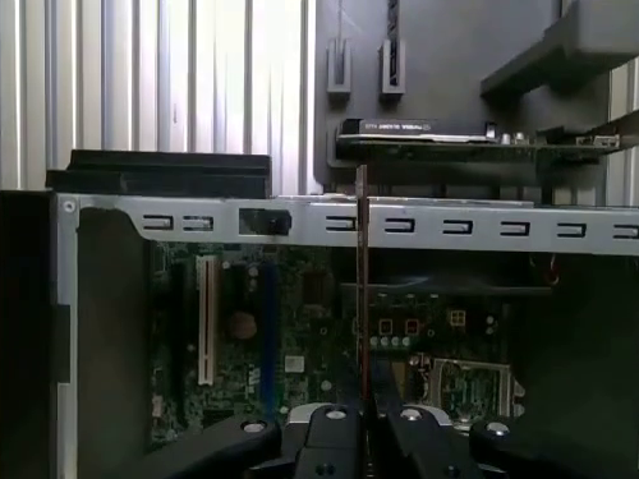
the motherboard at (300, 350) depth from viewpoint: 14in
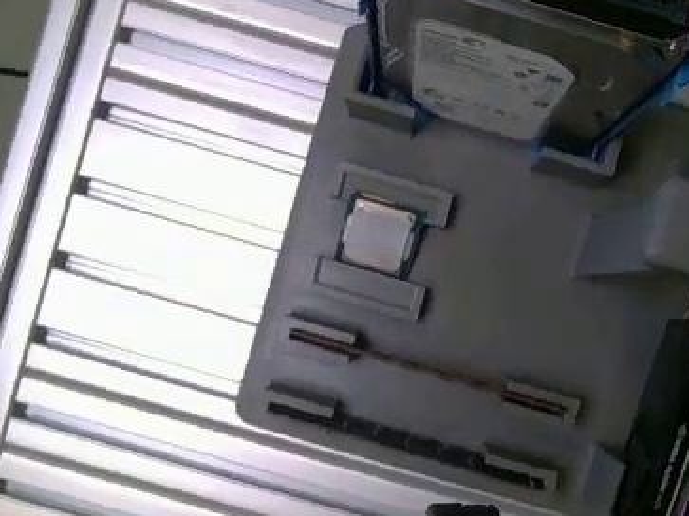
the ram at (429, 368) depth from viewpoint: 14in
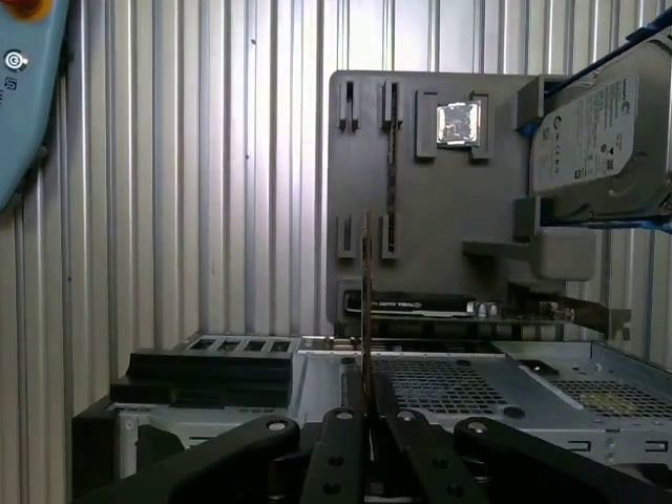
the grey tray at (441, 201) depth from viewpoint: 14in
